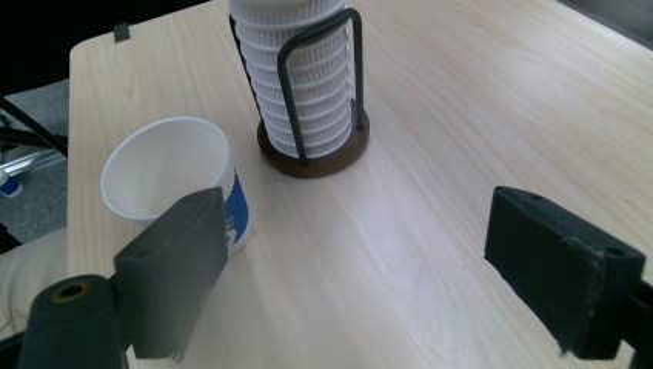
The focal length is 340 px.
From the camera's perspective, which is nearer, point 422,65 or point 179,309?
point 179,309

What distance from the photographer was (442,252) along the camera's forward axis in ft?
0.814

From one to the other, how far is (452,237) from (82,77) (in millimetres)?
476

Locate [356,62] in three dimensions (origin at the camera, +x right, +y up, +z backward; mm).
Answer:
(23, 91, -249)

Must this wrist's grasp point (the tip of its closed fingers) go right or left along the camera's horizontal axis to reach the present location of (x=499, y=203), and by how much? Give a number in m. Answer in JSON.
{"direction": "right", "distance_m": 0.037}

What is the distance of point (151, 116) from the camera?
0.370 metres

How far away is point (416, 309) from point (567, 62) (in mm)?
317

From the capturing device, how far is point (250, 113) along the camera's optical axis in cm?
35.6

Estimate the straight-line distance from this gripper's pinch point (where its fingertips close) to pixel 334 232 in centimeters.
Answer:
15.7

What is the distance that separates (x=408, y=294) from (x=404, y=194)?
83mm

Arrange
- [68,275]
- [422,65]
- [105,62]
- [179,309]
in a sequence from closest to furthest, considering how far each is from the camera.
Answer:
[179,309]
[68,275]
[422,65]
[105,62]

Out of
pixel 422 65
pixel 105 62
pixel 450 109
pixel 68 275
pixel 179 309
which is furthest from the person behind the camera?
pixel 105 62

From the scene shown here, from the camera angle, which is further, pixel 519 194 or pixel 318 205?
pixel 318 205

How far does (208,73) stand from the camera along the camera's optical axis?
0.405 m

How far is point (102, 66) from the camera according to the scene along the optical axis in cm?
43.4

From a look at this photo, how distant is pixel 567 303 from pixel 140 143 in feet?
0.778

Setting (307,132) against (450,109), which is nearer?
(307,132)

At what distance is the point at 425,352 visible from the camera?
0.212m

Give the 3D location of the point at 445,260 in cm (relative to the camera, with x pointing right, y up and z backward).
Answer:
(8.8, -5.6, -24.5)

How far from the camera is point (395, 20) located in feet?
1.410

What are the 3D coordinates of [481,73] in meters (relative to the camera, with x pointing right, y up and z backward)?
(0.167, 0.119, -0.357)

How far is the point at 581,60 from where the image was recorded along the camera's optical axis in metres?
0.353

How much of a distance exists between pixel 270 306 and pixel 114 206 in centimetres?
12.0

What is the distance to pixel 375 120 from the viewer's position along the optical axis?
33.1 cm

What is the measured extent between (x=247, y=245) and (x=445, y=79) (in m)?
0.265

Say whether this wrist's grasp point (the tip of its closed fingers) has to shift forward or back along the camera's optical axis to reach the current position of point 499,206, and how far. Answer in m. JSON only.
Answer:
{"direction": "back", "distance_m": 0.024}

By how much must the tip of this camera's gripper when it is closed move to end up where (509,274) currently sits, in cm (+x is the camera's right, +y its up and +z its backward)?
(3.9, -1.7, 2.5)
